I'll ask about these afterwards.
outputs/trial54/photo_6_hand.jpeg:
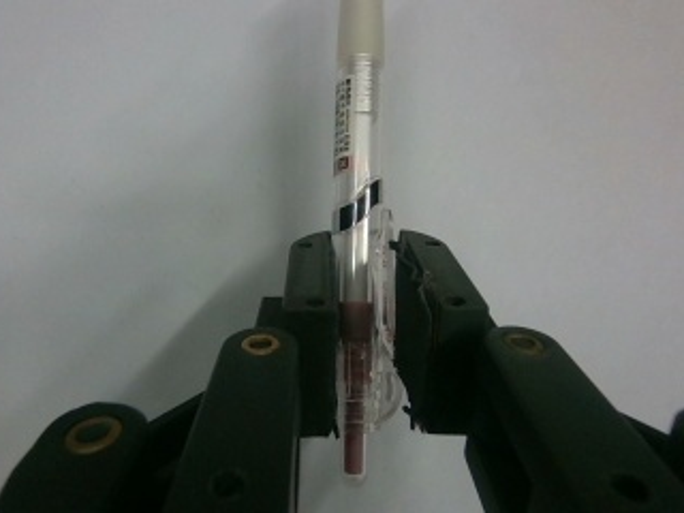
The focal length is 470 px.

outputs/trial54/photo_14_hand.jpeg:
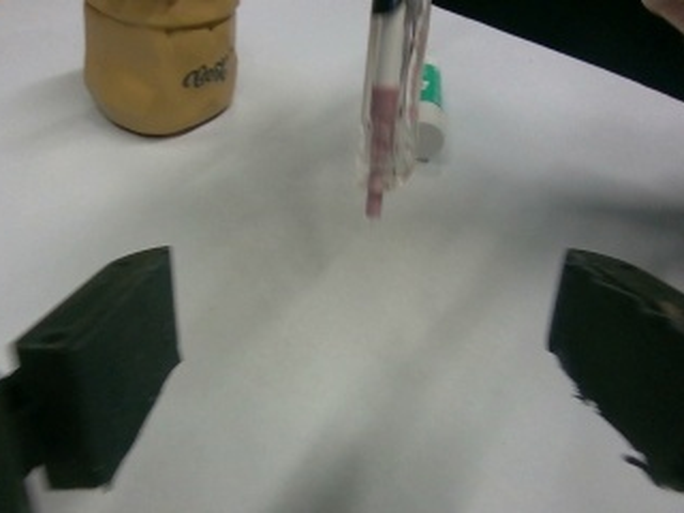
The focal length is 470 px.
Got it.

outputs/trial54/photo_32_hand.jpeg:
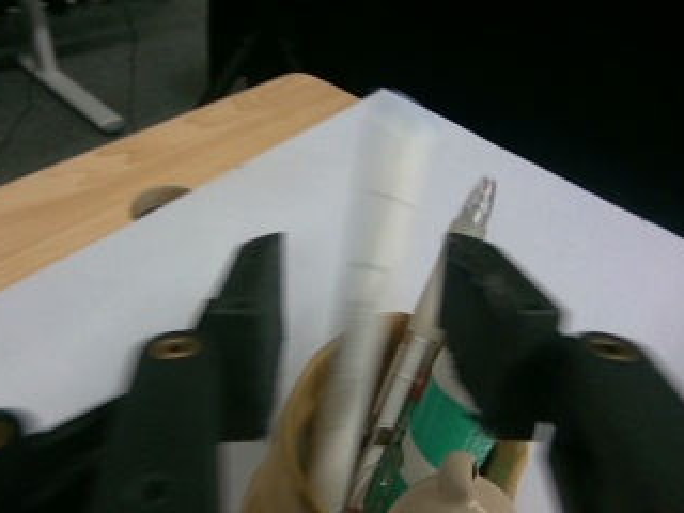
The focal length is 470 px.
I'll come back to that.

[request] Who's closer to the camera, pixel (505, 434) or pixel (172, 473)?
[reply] pixel (172, 473)
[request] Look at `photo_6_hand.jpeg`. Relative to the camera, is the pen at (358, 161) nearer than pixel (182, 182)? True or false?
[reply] true
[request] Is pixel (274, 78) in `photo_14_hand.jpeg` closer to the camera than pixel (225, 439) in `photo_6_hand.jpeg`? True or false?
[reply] false
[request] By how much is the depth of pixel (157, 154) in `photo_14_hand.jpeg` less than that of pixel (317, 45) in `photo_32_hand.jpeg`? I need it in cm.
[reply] 79.8 centimeters
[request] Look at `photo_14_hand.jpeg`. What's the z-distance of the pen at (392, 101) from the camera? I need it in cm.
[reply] 11.8 centimeters
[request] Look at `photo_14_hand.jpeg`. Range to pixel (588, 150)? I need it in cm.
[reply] 33.2 centimeters
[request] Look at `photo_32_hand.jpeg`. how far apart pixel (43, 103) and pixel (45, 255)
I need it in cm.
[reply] 140.6 centimeters
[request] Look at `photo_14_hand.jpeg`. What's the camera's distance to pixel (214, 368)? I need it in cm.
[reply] 16.7 centimeters
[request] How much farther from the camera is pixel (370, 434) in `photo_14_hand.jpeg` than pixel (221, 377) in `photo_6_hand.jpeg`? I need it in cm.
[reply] 10.0 centimeters
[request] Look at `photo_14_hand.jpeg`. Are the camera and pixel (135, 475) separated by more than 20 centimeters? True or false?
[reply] false
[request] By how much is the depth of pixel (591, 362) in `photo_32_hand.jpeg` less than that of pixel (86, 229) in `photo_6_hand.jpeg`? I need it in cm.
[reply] 5.5 centimeters
